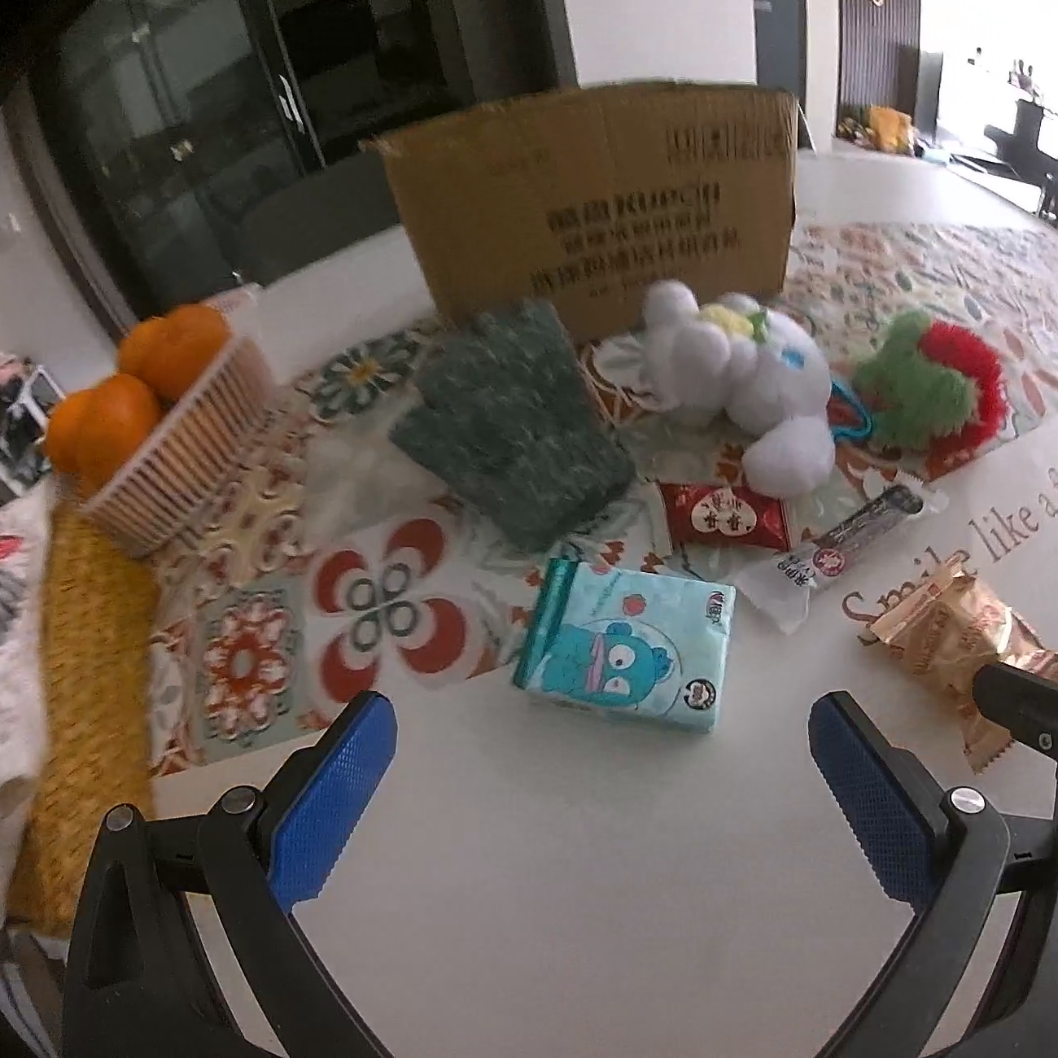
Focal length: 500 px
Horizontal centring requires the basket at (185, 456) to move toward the right.
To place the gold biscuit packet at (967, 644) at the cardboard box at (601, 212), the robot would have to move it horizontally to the left in the image.
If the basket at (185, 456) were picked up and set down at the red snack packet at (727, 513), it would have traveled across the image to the right.
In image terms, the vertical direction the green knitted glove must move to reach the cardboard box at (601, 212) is up.
